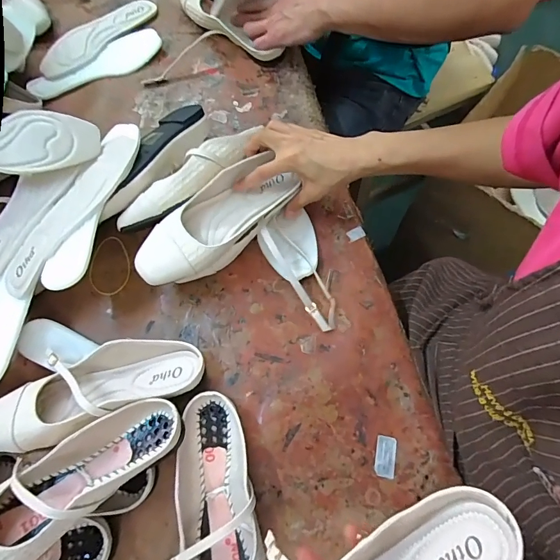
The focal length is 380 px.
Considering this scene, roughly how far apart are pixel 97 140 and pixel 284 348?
13.49 inches

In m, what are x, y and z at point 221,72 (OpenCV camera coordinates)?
(-0.096, -0.340, 0.628)

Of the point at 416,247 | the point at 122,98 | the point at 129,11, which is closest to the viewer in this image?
the point at 122,98

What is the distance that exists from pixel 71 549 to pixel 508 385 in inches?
17.17

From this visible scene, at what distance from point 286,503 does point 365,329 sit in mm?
208

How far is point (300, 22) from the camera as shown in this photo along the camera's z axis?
55.1 cm

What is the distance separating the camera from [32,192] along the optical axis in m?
0.469

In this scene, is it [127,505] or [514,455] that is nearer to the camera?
[514,455]

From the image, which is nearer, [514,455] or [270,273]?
[514,455]

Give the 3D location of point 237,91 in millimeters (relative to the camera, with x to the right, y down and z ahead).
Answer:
(-68, -303, 616)

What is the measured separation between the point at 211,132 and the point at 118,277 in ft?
0.840

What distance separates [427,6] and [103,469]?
2.028 ft

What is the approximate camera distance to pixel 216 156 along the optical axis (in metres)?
0.477

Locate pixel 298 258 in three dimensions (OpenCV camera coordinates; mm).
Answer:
(24, -27, 488)

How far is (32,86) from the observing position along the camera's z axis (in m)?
0.623

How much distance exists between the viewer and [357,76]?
0.708 metres

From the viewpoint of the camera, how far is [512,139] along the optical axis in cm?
28.4

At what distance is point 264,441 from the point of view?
16.63 inches

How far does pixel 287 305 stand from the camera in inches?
18.87

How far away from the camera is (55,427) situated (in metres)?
0.372

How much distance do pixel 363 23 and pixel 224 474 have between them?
578mm

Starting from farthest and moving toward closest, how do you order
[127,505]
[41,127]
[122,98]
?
[122,98] → [41,127] → [127,505]

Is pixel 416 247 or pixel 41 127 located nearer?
pixel 41 127
